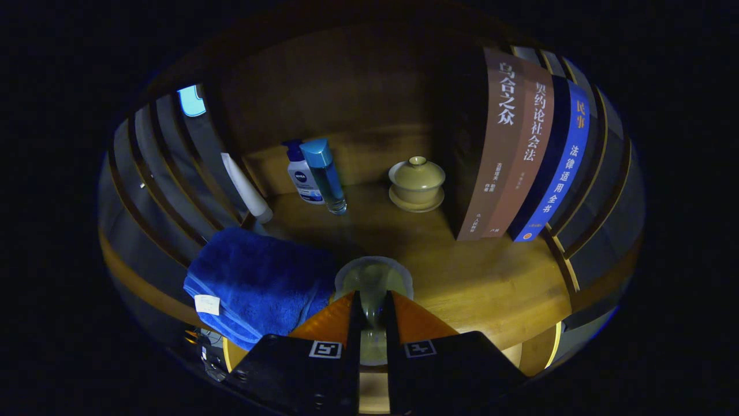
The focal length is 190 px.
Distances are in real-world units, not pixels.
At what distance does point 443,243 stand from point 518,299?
5.41 inches

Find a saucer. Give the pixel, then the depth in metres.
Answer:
(417,207), 0.271 metres

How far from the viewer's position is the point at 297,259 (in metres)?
0.181

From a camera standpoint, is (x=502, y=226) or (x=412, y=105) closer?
(x=502, y=226)

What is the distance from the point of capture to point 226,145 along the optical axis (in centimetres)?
23.9

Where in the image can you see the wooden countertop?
(479, 277)

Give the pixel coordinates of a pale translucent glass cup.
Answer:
(373, 277)

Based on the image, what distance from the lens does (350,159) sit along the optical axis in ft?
1.005

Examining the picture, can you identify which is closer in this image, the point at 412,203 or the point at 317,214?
the point at 412,203

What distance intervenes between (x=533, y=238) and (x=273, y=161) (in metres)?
0.460

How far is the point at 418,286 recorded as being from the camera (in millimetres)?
200

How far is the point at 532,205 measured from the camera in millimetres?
165

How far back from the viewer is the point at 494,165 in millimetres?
142

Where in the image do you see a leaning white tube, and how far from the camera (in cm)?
(248,194), 26.0 cm

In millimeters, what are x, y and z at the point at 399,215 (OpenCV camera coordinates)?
(38, -1, 282)

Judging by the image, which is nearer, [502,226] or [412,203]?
[502,226]

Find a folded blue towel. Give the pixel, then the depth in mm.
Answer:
(254, 280), 159 mm

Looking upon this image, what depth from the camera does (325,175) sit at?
9.29 inches

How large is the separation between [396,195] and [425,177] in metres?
0.060

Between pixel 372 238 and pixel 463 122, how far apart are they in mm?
204

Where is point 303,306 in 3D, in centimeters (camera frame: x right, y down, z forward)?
(-7.0, 10.3, 15.8)

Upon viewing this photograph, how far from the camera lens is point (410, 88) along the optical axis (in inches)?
8.17

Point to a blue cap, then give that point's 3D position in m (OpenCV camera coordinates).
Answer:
[316, 151], at (-0.068, -0.087, 0.204)
